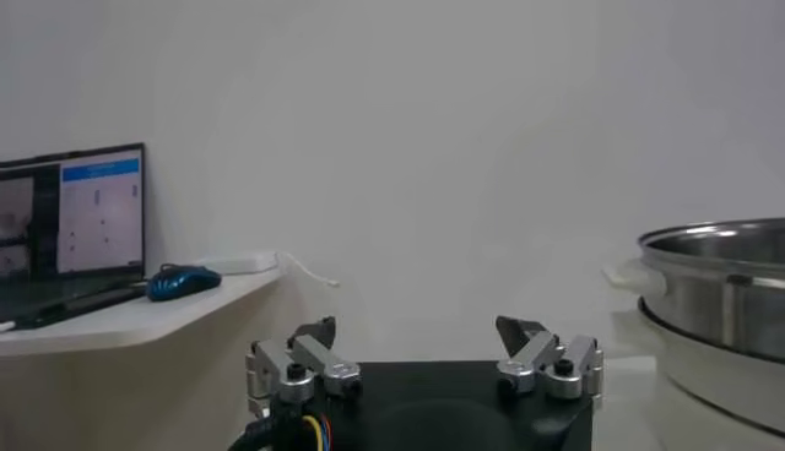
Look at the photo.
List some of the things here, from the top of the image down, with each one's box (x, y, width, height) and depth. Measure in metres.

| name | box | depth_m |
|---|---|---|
| black laptop | [0, 143, 145, 185] | 0.676 |
| metal steamer pot | [605, 218, 180, 220] | 0.312 |
| white power adapter | [196, 251, 144, 37] | 0.615 |
| blue computer mouse | [147, 265, 75, 36] | 0.475 |

